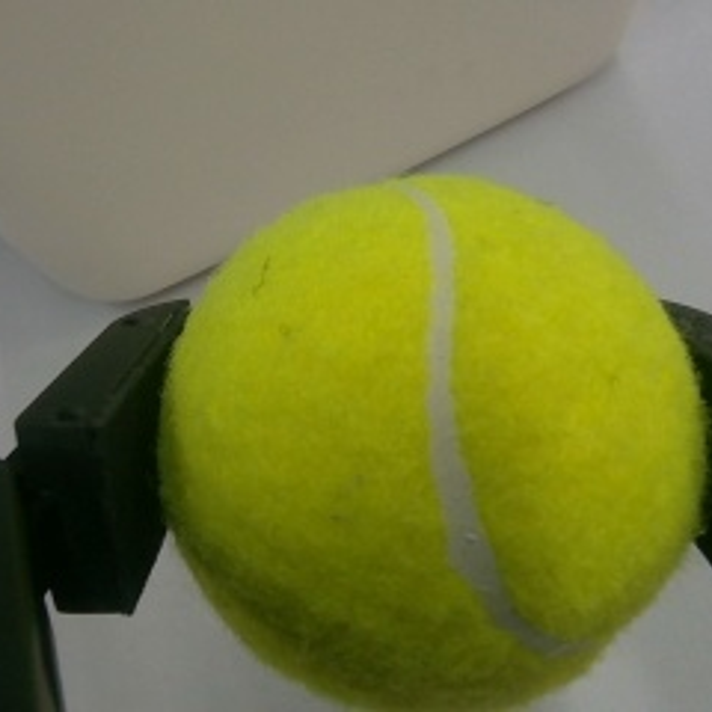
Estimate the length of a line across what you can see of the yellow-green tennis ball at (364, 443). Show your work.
True size ≈ 6.4 cm
Endpoints: (161, 443), (701, 443)
Apparent size = 701 - 161 = 540 px
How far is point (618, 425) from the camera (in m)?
0.07
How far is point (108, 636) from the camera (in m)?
0.19
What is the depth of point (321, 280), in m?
0.07
